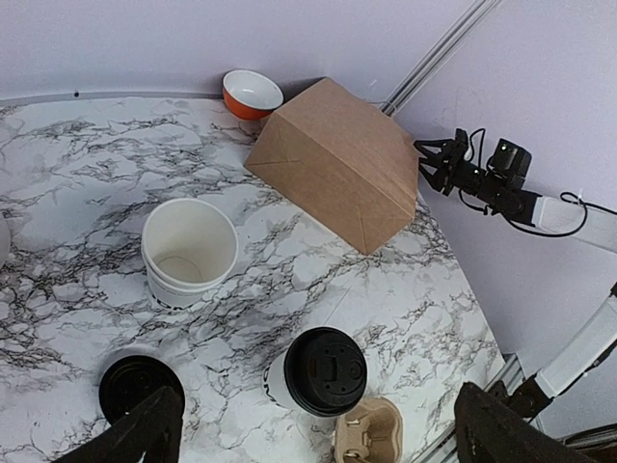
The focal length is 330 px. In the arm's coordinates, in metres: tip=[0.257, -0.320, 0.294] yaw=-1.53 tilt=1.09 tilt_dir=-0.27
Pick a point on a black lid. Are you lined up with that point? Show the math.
Black lid: pixel (324, 361)
Where the gripper would land if it went straight down: (187, 413)
Gap right in the image ≈ 0.103 m
Gap up in the image ≈ 0.055 m
Image right, in the arm's axes = (cos(yaw), sin(yaw)) = (cos(-1.53), sin(-1.53)) = (0.041, -0.999)
Image up, in the arm's axes = (-sin(yaw), cos(yaw)) = (0.999, 0.041)
Move = gap right × image right + gap up × image up = 0.103 × (0.041, -0.999) + 0.055 × (0.999, 0.041) = (0.059, -0.101) m
Target = tip + move = (0.257, -0.320) + (0.059, -0.101) = (0.316, -0.421) m
Length of the move = √(0.059² + (-0.101)²) = 0.117 m
Lined up (within 0.02 m)? 0.117 ≥ 0.02, so no
